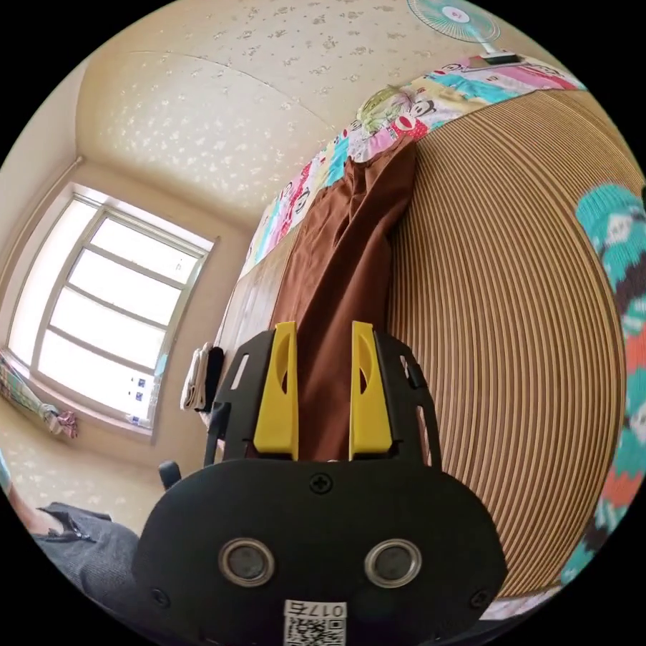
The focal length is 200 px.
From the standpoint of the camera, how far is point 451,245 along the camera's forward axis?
218 mm

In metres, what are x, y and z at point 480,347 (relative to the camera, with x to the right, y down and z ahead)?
(0.157, 0.023, 0.161)

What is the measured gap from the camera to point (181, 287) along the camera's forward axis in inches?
62.15

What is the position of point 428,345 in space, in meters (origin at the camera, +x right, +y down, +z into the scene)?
(0.123, 0.026, 0.211)

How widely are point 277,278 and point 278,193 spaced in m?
1.16

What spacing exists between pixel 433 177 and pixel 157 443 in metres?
2.14

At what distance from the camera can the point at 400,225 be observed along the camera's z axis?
0.30 m

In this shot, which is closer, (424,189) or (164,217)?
(424,189)

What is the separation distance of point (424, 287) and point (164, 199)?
7.539ft

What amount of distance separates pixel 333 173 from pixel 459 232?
680 millimetres

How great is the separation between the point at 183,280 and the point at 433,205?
206.4 centimetres

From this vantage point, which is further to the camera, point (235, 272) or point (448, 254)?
point (235, 272)

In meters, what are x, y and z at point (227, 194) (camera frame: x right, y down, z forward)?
(-0.836, -1.130, 1.420)

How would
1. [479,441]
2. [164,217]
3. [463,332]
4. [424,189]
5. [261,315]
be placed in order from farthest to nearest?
[164,217] → [261,315] → [424,189] → [463,332] → [479,441]

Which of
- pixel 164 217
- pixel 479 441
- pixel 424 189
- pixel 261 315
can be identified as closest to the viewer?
pixel 479 441

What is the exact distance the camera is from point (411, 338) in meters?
0.23

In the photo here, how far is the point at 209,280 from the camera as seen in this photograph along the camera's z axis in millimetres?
1563

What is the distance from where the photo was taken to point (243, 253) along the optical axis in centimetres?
178.3

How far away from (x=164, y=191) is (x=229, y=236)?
2.903 feet

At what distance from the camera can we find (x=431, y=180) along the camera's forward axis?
0.887 ft

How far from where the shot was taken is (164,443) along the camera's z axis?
111.9cm

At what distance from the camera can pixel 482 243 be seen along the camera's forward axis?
0.18 metres

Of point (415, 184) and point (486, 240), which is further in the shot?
point (415, 184)
